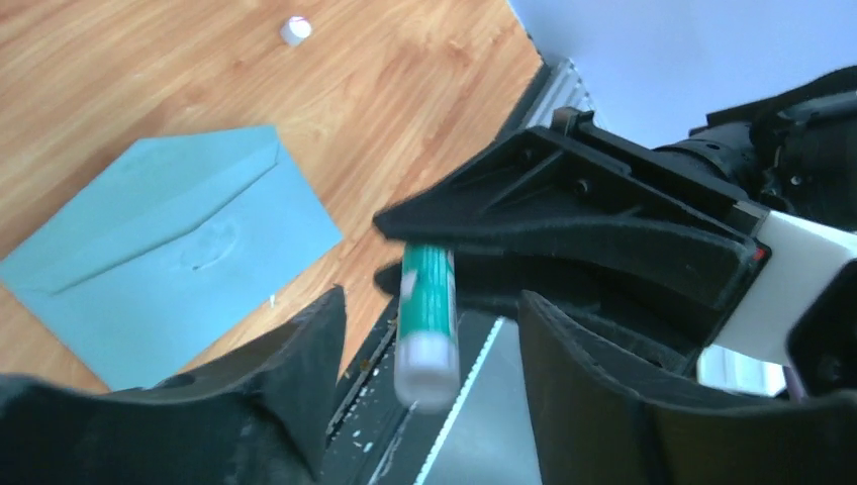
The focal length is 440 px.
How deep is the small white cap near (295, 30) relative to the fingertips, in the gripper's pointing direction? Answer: Looks like 32.8 centimeters.
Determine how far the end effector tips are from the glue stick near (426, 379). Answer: I estimate 3.3 centimeters.
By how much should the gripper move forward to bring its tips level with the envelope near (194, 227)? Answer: Approx. 15.2 centimeters.
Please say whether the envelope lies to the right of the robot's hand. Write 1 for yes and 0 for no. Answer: 0
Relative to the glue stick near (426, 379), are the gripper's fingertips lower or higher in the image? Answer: The gripper's fingertips are higher in the image.
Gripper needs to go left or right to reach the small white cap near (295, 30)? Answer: From what I can see, left.
